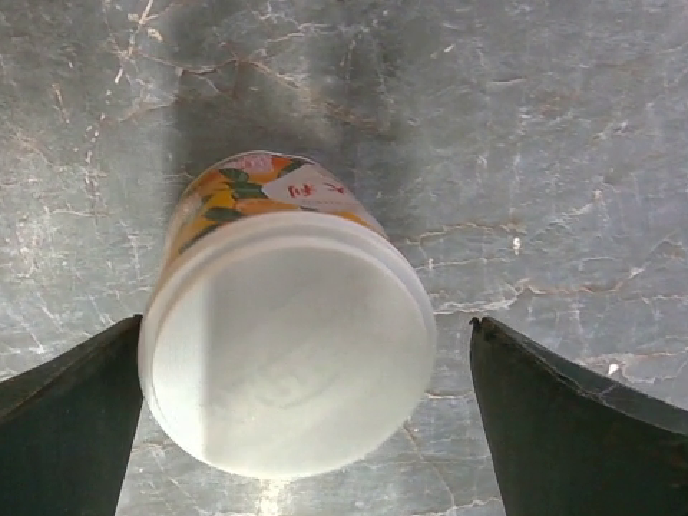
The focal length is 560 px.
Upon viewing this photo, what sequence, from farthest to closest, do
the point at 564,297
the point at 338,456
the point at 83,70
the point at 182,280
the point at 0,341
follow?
the point at 564,297
the point at 0,341
the point at 83,70
the point at 338,456
the point at 182,280

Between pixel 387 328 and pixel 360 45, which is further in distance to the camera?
pixel 360 45

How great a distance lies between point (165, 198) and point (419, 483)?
0.536ft

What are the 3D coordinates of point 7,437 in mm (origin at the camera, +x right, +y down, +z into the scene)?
(-49, 26, 77)

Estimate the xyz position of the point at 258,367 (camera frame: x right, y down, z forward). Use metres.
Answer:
(-0.018, 0.023, 0.116)

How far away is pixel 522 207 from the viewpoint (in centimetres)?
19.9

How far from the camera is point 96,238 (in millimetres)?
174

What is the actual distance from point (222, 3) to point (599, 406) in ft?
0.448

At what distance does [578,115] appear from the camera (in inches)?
7.46

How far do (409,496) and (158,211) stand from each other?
16.5 centimetres

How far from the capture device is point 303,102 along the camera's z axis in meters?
0.170

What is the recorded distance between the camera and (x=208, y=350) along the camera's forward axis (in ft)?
0.369

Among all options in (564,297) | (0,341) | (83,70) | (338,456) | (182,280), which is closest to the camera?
(182,280)

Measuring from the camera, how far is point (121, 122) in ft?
0.531

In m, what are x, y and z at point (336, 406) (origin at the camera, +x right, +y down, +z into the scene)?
(-0.002, 0.033, 0.123)

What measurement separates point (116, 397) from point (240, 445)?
0.097 ft

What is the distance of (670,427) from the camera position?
0.264ft

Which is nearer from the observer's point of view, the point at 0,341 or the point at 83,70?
the point at 83,70

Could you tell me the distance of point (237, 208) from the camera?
0.121 m

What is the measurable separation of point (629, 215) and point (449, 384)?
92 mm

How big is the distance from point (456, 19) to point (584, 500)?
0.136m

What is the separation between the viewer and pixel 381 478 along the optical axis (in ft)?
0.780

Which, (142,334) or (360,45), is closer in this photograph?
(142,334)
